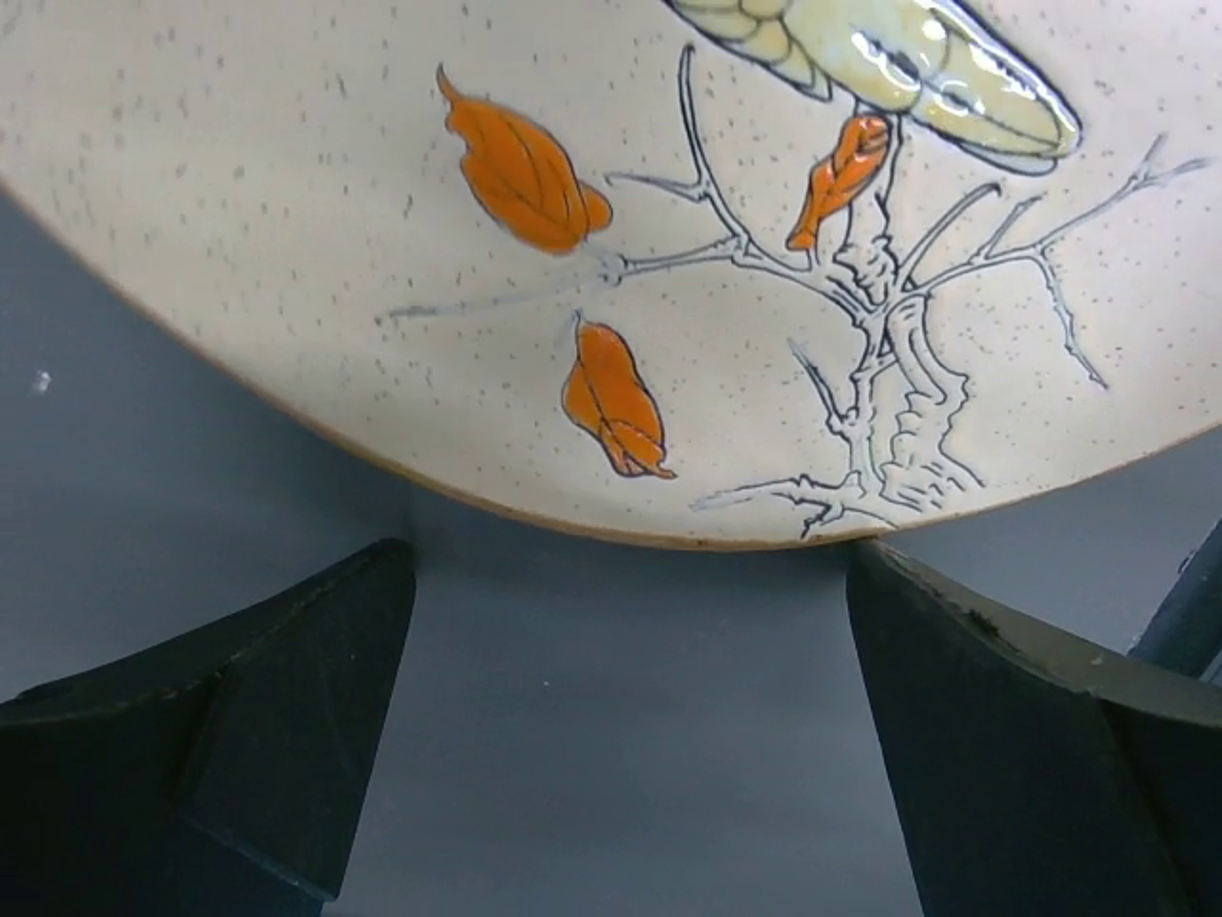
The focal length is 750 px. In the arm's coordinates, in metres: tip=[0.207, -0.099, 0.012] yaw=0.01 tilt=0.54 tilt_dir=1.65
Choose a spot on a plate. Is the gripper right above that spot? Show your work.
Plate: pixel (655, 272)
Where the gripper would land: (625, 553)
Gap right in the picture ≈ 0.006 m
Gap up in the picture ≈ 0.057 m
Picture right, in the arm's axes = (cos(yaw), sin(yaw)) = (cos(0.01), sin(0.01)) = (1.000, 0.010)
Picture up, in the arm's axes = (-sin(yaw), cos(yaw)) = (-0.010, 1.000)
Move = gap right × picture right + gap up × picture up = 0.006 × (1.000, 0.010) + 0.057 × (-0.010, 1.000) = (0.005, 0.057) m
Goal = tip + move = (0.207, -0.099) + (0.005, 0.057) = (0.212, -0.042) m
Length of the move = √(0.005² + 0.057²) = 0.057 m
Lined up (within 0.02 m)? 0.057 ≥ 0.02, so no
